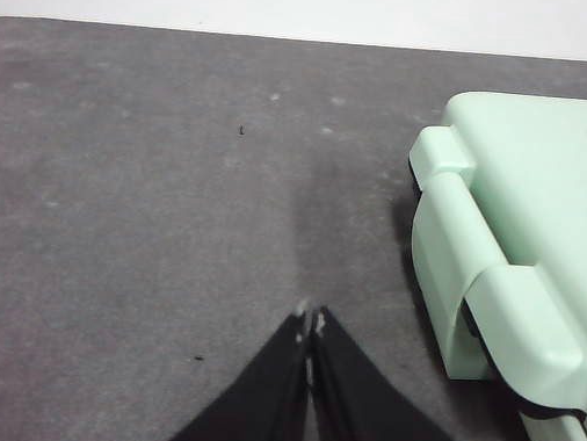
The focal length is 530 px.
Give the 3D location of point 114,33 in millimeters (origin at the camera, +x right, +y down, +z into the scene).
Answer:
(-216, -226, 637)

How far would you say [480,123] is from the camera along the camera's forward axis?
0.964 ft

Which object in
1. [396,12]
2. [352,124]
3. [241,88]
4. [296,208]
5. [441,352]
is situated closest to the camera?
[441,352]

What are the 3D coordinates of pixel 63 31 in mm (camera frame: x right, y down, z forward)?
(-271, -223, 624)

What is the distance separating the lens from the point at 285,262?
1.035ft

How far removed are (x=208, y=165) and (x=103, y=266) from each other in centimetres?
12.6

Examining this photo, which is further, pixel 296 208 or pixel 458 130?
pixel 296 208

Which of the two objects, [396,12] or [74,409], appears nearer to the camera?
[74,409]

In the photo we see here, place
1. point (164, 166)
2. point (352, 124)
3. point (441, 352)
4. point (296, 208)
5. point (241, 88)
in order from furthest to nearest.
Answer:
point (241, 88), point (352, 124), point (164, 166), point (296, 208), point (441, 352)

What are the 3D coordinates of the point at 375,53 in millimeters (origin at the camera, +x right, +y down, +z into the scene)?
(104, -212, 661)

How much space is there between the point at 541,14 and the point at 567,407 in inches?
24.67

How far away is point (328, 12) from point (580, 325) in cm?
56.4

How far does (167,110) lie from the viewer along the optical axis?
471 millimetres

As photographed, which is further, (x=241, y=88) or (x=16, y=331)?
(x=241, y=88)

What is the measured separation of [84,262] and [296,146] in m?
0.199

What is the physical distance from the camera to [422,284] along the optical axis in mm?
282

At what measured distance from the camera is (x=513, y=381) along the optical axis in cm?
18.3

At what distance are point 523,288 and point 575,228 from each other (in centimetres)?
4.1

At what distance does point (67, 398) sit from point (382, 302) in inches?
6.34

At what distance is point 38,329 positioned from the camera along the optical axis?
0.862 feet

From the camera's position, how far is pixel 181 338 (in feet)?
0.867

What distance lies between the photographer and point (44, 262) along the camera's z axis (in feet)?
0.982

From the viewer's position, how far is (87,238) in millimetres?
319
